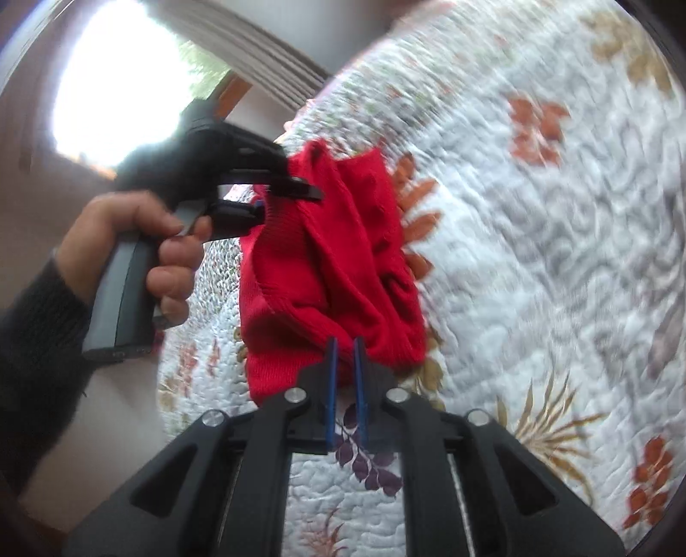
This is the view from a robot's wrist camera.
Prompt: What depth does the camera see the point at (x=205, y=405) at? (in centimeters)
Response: 44.1 cm.

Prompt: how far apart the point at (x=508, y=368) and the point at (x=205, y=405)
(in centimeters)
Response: 53.4 cm.

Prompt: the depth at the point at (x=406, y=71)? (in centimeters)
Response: 22.8 cm.

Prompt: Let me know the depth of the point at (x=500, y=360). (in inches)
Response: 5.4 in.

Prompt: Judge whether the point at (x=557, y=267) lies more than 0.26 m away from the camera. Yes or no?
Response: No.

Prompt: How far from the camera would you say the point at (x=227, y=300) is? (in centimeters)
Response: 44.0 cm.

